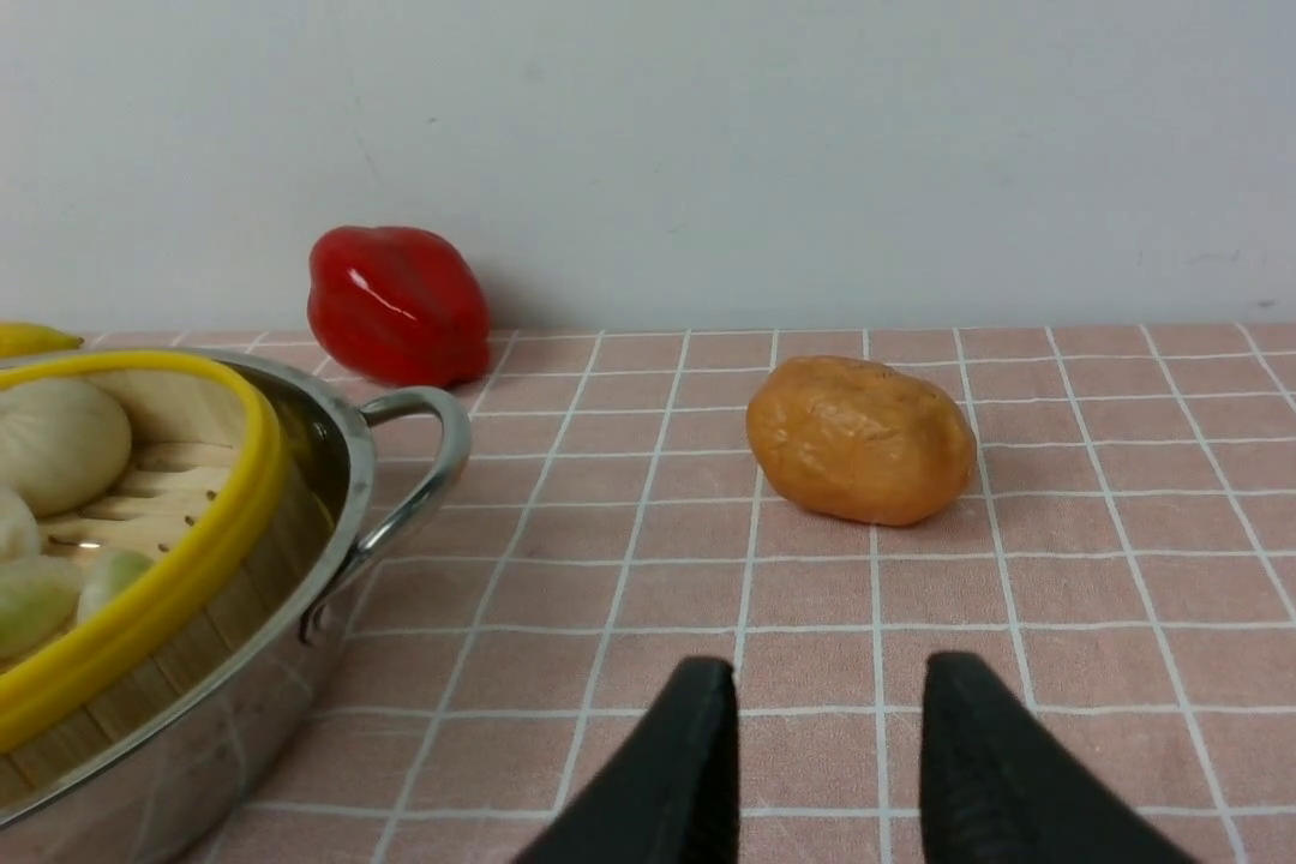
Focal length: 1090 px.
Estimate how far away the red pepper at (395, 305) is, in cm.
52.1
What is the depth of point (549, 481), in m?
0.470
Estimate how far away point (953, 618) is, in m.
0.379
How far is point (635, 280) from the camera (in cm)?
59.3
